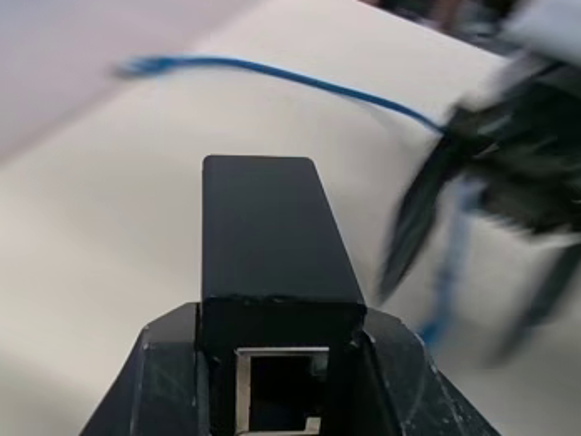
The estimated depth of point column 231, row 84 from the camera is 44.1 cm.
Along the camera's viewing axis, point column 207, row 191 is 10.4 cm out.
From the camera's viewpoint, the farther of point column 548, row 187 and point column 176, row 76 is point column 176, row 76.
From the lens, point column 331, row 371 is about 7.9 cm away.
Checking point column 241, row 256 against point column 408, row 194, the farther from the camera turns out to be point column 408, row 194.
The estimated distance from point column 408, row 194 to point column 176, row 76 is 21.4 cm.
